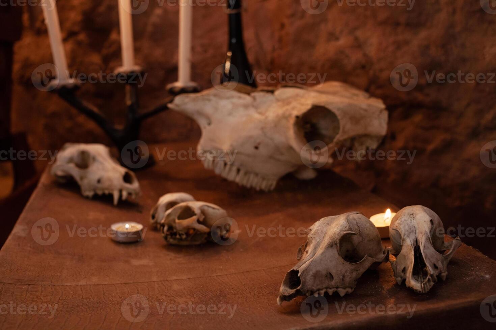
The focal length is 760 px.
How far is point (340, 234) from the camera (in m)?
0.73
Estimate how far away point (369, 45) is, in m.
1.11
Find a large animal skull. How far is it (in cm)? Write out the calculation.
Position in the image: (280, 129)
Opposite edges: (202, 135), (386, 120)
Apparent span = √((386 - 202)² + (135 - 120)²) = 185 px
True span ≈ 24.6 cm
Distance from the camera = focal length · true span / apparent span = 760 · 24.6 / 185 = 101.1 cm
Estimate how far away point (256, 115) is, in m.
1.02
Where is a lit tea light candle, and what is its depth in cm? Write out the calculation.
Position in the image: (127, 232)
Opposite edges: (110, 232), (144, 232)
Apparent span = 144 - 110 = 34 px
True span ≈ 3.9 cm
Distance from the camera = focal length · true span / apparent span = 760 · 3.9 / 34 = 87.2 cm
